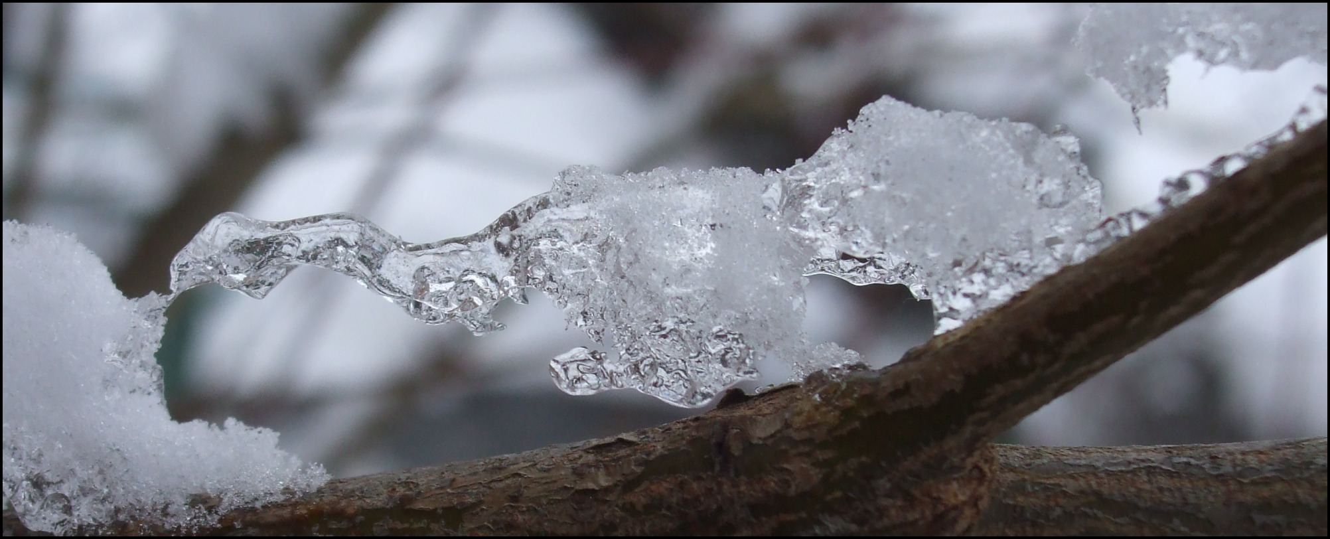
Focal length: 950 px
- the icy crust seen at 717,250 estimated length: 4in
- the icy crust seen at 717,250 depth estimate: 4in
